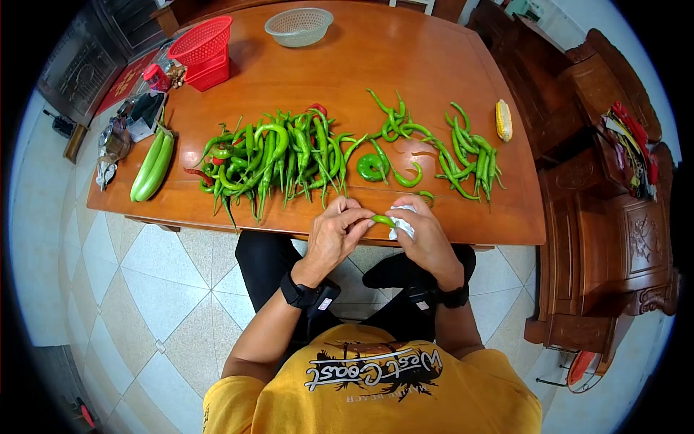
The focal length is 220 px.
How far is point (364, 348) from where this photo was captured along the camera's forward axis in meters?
0.257

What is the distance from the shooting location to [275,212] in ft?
1.186

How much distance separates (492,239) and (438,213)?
13.6cm

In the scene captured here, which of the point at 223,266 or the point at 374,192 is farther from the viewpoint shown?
the point at 223,266

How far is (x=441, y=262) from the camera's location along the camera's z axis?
287 mm

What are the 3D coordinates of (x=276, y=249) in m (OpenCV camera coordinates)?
(-0.159, 0.071, 0.465)

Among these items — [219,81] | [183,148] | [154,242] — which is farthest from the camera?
[154,242]

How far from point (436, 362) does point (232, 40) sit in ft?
3.214

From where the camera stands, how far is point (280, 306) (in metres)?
0.299

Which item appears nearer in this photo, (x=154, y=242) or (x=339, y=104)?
(x=339, y=104)

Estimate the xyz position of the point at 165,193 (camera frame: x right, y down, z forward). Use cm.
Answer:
(-40.3, -5.1, 36.2)

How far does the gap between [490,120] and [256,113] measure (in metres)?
0.566

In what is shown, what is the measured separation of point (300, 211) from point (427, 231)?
0.205 metres

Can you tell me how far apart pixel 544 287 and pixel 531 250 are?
10.00 inches

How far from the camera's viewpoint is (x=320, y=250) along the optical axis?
30.8 centimetres

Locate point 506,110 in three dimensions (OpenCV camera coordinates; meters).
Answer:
(0.417, -0.283, 0.429)

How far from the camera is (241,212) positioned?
1.178ft

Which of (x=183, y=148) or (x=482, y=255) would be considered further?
(x=482, y=255)

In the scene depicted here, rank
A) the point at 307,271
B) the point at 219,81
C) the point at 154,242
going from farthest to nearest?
the point at 154,242, the point at 219,81, the point at 307,271

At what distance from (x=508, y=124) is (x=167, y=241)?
1424 millimetres

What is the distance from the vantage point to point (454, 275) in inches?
11.23

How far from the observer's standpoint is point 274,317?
11.41 inches

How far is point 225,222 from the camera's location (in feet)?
1.152
